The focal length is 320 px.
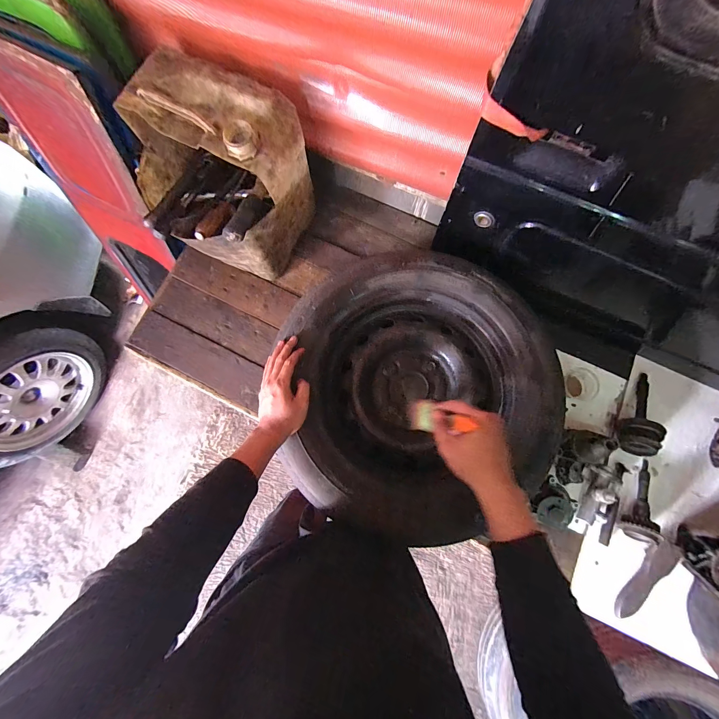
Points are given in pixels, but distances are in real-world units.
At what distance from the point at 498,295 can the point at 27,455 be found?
1719 mm

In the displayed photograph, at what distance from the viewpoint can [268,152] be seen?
55.1 cm

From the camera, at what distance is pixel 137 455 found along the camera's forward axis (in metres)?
1.386

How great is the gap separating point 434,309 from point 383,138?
33.3 cm

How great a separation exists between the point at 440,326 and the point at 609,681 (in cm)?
50.9

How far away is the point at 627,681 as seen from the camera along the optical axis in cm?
74.3

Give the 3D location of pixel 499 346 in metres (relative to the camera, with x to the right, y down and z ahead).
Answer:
(0.263, -0.024, 0.610)

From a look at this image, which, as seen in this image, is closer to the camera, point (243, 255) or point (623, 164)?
point (623, 164)

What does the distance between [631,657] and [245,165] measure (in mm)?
1318

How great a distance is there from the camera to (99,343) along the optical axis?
1.390 metres

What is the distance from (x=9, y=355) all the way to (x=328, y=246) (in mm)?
1125

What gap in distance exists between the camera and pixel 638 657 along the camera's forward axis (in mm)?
747

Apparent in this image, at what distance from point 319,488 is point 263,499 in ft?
2.887

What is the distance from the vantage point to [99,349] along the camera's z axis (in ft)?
4.561

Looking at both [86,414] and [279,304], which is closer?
[279,304]

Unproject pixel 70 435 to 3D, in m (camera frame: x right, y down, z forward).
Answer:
(-1.226, 0.321, 1.377)

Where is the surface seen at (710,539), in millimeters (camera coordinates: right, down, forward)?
(652, 335, 603)

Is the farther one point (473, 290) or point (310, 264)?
point (310, 264)

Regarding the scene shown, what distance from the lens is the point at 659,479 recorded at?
0.690 meters

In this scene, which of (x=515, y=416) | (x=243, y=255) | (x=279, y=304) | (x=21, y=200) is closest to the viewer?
(x=515, y=416)

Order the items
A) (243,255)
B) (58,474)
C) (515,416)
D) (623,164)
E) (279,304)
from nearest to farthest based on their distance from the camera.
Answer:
1. (623,164)
2. (515,416)
3. (243,255)
4. (279,304)
5. (58,474)

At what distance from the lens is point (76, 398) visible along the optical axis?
135.0cm

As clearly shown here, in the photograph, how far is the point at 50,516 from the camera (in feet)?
4.398
